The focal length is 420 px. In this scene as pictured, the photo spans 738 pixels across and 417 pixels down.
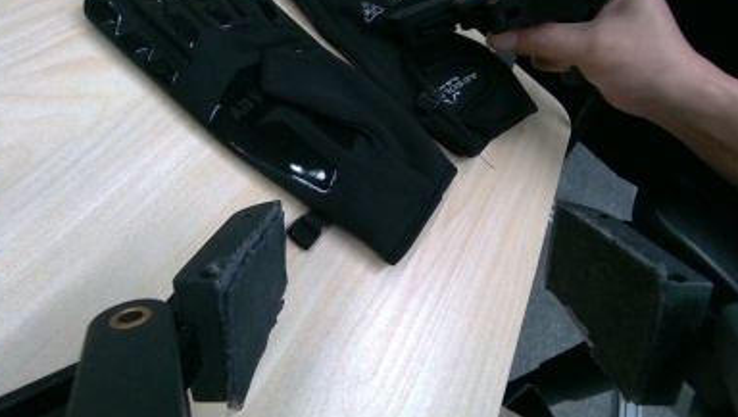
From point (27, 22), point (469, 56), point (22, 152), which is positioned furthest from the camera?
point (469, 56)

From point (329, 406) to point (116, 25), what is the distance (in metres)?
0.194

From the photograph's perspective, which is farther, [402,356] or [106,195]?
[402,356]

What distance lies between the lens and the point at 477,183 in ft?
0.872

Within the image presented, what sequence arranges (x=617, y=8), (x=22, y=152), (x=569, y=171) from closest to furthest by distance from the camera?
(x=22, y=152) < (x=617, y=8) < (x=569, y=171)

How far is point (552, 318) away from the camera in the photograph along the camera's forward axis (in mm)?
1123

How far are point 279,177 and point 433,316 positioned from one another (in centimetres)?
10.2

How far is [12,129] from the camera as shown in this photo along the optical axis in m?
0.164

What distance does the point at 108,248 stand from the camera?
160 mm

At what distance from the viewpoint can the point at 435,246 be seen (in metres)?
0.229

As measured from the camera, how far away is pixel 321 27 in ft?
0.842

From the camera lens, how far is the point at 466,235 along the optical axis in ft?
0.796

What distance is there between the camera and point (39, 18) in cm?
18.8

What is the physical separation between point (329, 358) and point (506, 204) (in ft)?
0.509

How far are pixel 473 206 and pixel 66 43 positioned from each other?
22.3 cm

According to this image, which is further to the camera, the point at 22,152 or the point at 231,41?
the point at 231,41

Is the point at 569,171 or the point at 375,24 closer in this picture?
the point at 375,24

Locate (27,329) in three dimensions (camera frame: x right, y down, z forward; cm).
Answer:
(-11.2, 4.0, 14.0)

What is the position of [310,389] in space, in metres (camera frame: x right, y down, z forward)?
(-0.023, 0.073, 0.169)

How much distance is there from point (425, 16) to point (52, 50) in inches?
7.57

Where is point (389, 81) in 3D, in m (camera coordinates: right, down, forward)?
(0.013, -0.078, 0.255)

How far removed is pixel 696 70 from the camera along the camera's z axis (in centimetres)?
23.7
